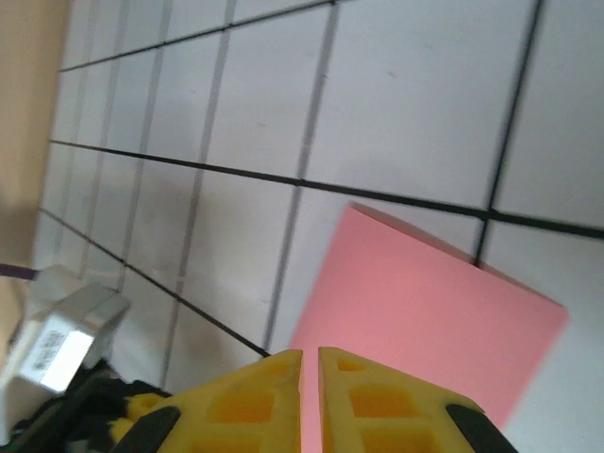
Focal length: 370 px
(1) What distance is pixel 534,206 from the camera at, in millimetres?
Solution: Roughly 131 mm.
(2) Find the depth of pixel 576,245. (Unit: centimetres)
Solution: Roughly 12.2 cm.
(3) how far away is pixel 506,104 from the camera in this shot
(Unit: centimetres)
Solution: Roughly 14.0 cm.
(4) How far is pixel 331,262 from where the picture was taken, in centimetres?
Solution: Roughly 18.9 cm.
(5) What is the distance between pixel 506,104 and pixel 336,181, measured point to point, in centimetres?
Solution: Roughly 8.2 cm.
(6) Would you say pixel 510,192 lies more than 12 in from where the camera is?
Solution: No.
